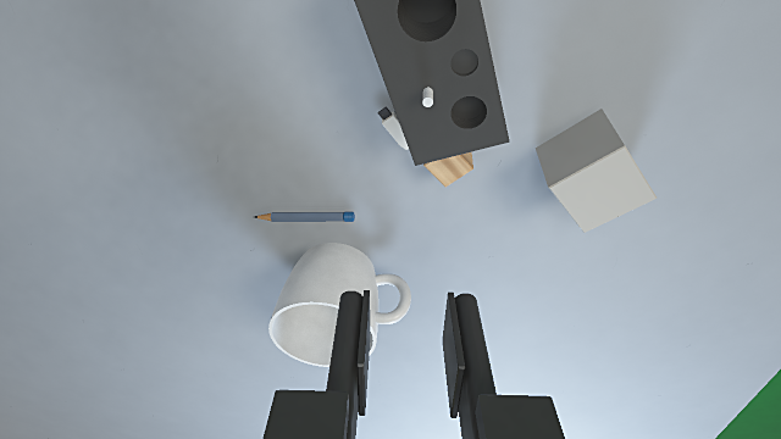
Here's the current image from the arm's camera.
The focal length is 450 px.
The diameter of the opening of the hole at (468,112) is 2 centimetres.
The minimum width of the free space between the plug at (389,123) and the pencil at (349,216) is 8 centimetres.
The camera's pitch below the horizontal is 50°.
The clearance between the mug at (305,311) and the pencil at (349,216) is 3 centimetres.
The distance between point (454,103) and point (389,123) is 8 centimetres.
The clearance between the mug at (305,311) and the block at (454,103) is 13 centimetres.
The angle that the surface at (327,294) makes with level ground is 89°.
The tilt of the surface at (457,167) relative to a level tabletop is 0°.
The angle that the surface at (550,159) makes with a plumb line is 0°.
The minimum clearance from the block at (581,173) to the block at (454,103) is 5 centimetres.
